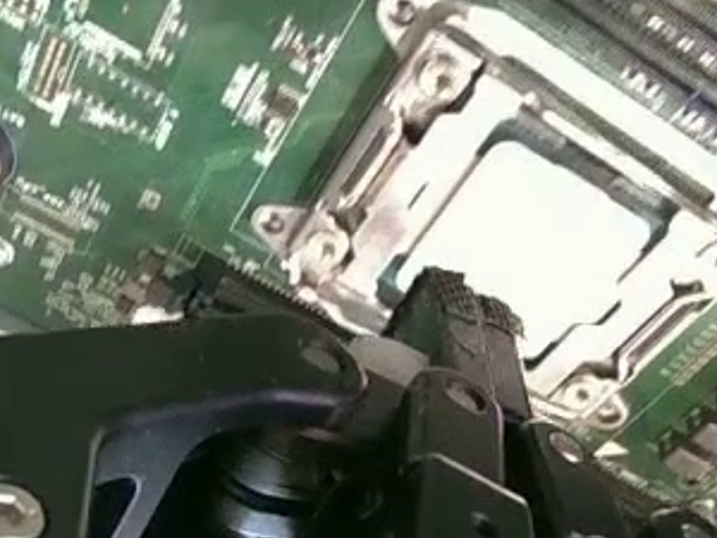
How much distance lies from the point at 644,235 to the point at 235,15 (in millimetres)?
92

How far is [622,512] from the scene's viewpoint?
0.11 metres

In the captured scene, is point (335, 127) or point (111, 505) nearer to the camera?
point (111, 505)

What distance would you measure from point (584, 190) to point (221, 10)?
79 mm

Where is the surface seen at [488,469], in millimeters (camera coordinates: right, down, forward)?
(15, 23, 106)

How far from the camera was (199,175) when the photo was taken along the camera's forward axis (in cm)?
21.1

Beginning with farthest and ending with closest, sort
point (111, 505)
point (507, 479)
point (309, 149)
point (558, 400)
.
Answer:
point (558, 400)
point (309, 149)
point (507, 479)
point (111, 505)

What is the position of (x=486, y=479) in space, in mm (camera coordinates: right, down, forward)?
(14, 22, 98)

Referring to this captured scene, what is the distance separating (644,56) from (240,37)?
77mm

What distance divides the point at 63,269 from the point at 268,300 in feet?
0.17

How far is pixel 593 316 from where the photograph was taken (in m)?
0.21

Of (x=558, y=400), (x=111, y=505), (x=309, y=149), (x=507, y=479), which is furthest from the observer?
(x=558, y=400)

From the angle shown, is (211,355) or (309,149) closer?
(211,355)

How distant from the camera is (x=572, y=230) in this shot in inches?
7.68

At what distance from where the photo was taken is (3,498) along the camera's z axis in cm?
7.0

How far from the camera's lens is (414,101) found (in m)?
0.19

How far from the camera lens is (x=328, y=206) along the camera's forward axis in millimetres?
203

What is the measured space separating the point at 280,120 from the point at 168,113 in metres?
0.02

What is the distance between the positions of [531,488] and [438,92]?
9.4 cm

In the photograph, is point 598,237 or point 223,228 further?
point 223,228

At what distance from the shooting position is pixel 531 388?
0.725 ft

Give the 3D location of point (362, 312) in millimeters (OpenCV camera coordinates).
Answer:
(1, 10, 220)

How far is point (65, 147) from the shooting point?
0.21 metres
